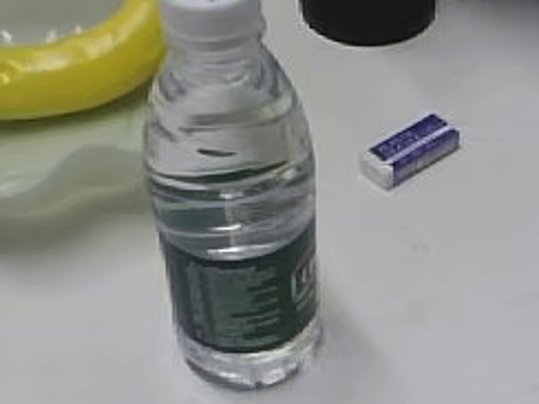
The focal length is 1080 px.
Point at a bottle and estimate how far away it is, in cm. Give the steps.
Location: (233, 210)
Edge pixels: (147, 174), (315, 168)
Apparent span = √((315 - 147)² + (174 - 168)²) = 168 px
Physical span ≈ 5.7 cm
Distance = focal length × physical span / apparent span = 1080 × 5.7 / 168 = 36.6 cm
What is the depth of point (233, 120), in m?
0.35
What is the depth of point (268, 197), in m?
0.37
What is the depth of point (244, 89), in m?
0.35
